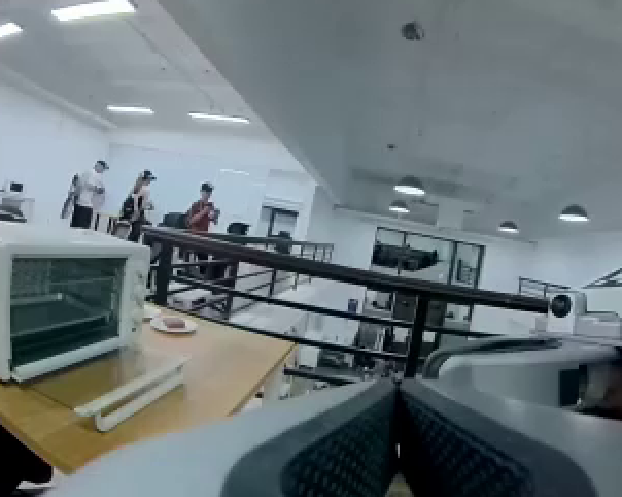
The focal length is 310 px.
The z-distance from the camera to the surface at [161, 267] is 182.9 cm.
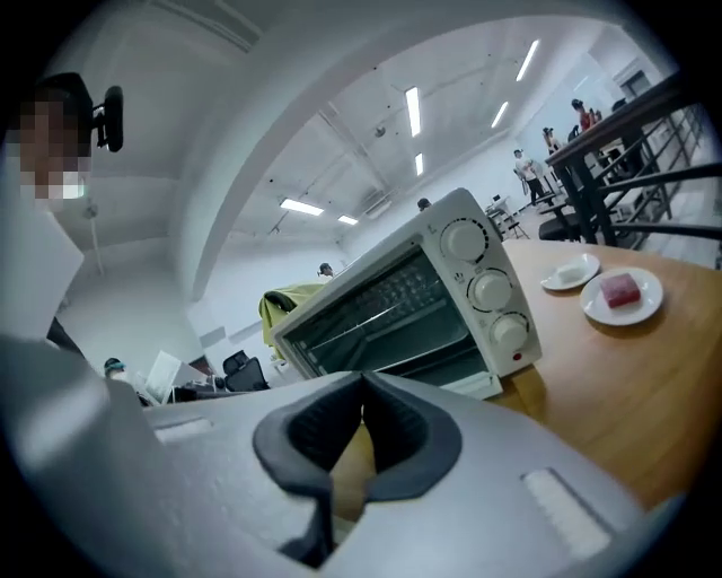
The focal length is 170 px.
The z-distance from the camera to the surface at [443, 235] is 18.2 cm.
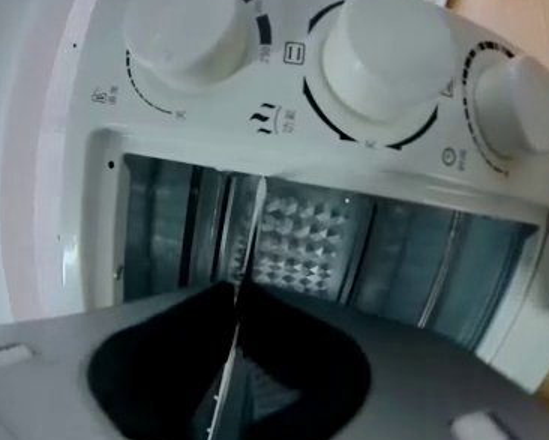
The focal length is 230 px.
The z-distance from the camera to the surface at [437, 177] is 7.4 cm.
